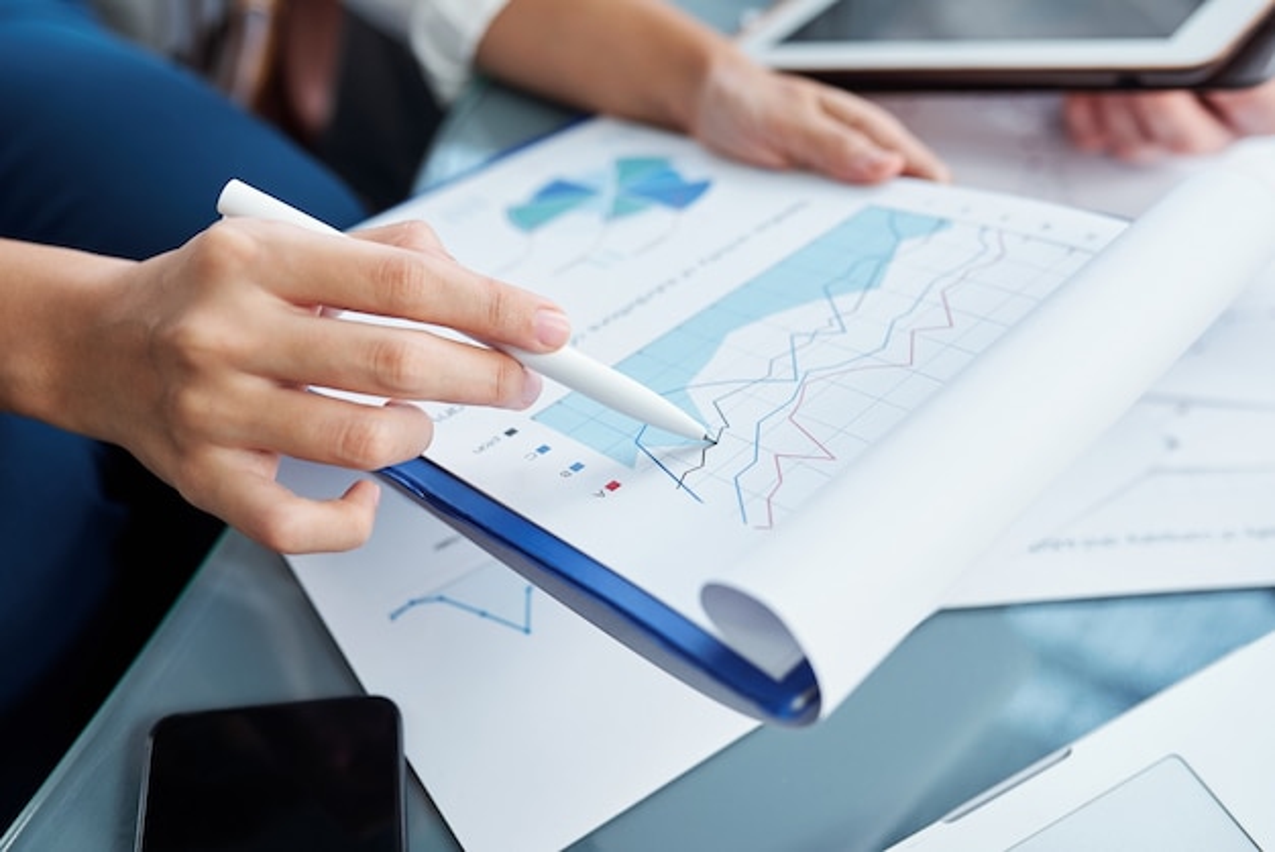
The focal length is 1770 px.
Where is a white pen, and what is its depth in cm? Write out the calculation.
Position in the image: (540, 363)
Endpoints: (223, 188), (711, 441)
Apparent span = √((711 - 223)² + (441 - 188)²) = 550 px
True span ≈ 13.5 cm
Depth = focal length · true span / apparent span = 1770 · 13.5 / 550 = 43.4 cm
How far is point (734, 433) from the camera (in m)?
0.447
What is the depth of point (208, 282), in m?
0.415
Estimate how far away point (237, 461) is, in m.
0.432
